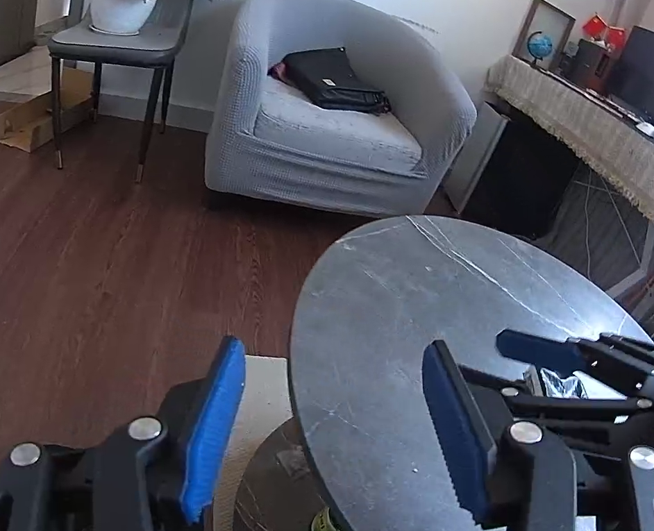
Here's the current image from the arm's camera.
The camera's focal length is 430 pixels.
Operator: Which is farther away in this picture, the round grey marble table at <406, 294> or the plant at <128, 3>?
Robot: The plant is further.
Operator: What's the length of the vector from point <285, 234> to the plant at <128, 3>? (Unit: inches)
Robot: Looks like 34.4 in.
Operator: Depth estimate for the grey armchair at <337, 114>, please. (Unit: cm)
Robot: It's roughly 116.4 cm from the lens.
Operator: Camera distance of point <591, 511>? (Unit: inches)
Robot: I'd say 2.5 in.
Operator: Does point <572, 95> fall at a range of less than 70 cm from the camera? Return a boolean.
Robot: false
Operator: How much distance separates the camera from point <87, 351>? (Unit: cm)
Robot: 77.2 cm, roughly.
